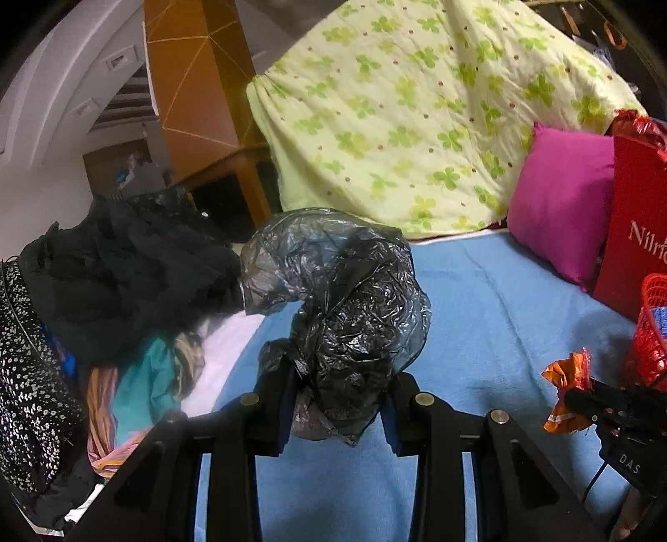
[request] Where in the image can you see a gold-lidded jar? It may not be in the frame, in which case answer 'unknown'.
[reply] unknown
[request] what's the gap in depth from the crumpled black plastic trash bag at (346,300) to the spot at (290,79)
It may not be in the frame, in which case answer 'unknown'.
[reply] 729 millimetres.
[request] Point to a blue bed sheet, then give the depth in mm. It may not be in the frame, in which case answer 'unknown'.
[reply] (480,300), 442 millimetres
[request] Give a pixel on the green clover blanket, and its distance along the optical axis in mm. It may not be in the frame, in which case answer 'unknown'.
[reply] (417,117), 802 millimetres
